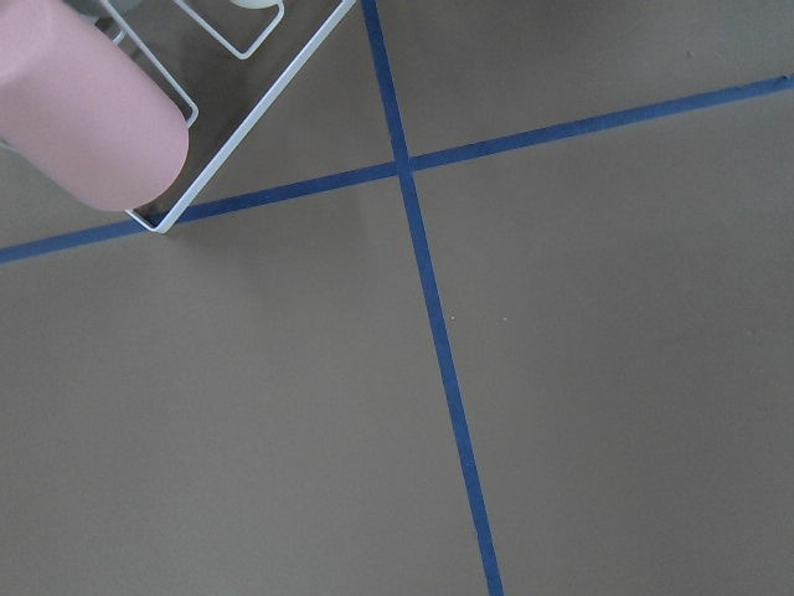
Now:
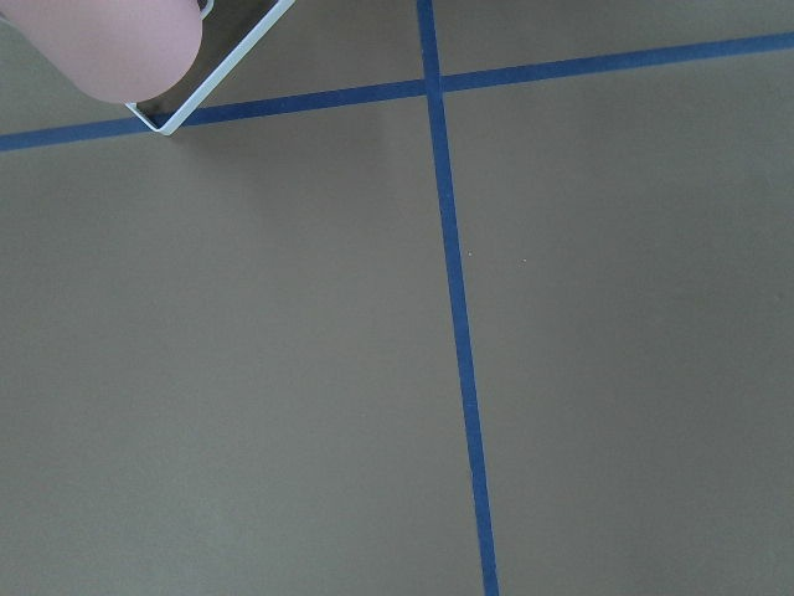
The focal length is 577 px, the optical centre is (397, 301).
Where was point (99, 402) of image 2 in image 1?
[108, 493]
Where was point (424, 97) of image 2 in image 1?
[396, 177]
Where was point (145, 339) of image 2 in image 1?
[150, 426]
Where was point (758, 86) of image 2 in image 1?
[703, 139]
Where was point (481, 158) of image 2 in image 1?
[454, 227]
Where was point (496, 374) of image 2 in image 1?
[491, 431]
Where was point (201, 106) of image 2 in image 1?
[193, 203]
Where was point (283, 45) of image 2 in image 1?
[263, 143]
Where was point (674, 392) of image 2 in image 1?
[666, 434]
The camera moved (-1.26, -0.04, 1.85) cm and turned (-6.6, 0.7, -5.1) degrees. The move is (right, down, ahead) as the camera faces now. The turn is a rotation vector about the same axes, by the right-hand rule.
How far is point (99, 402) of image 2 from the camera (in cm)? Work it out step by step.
Same point in image 1: (108, 493)
Lens distortion: small
Corrected for the turn = (108, 493) rotated by (6.6, -0.7, 5.1) degrees = (95, 397)
Disparity in y = 397 − 402 = -5 px, too small to triangulate
Depth by eye ≈ 38.2 cm
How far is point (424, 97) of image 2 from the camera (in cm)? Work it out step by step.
Same point in image 1: (396, 177)
Lens distortion: small
Corrected for the turn = (396, 177) rotated by (6.6, -0.7, 5.1) degrees = (403, 106)
Disparity in x = 403 − 424 = -21 px
Pixels from centre = 403 − 397 = 6 px
Depth = (focal length × move right − pixels from centre × move ahead) ÷ disparity = (577 × (-1.26) − 6 × 1.85) ÷ (-21) = (-727.02 − 11.1) ÷ (-21) = -738.12 ÷ (-21) = 35.1 cm
